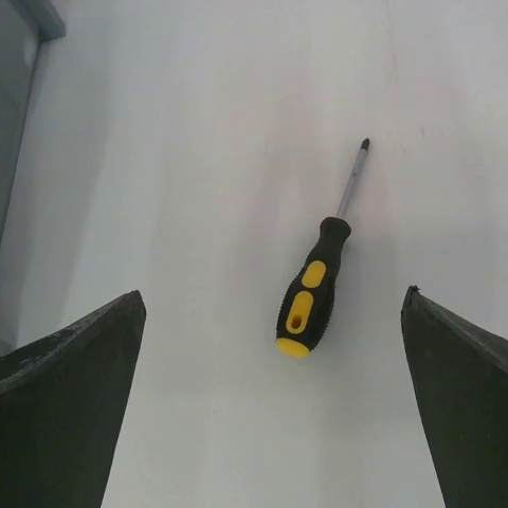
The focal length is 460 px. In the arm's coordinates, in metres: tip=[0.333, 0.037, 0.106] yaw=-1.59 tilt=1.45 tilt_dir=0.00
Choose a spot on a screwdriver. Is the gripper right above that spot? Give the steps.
Screwdriver: at (304, 314)
Going straight down, the gripper lands at: (302, 387)
Offset right in the image ≈ 0.004 m
Offset up in the image ≈ 0.028 m
Image right, in the arm's axes = (cos(yaw), sin(yaw)) = (cos(-1.59), sin(-1.59)) = (-0.019, -1.000)
Image up, in the arm's axes = (-sin(yaw), cos(yaw)) = (1.000, -0.019)
Move = offset right × image right + offset up × image up = 0.004 × (-0.019, -1.000) + 0.028 × (1.000, -0.019) = (0.028, -0.005) m
Goal = tip + move = (0.333, 0.037) + (0.028, -0.005) = (0.361, 0.032) m
Distance to move = √(0.028² + (-0.005)²) = 0.028 m
Lined up (within 0.02 m)? 0.028 ≥ 0.02, so no
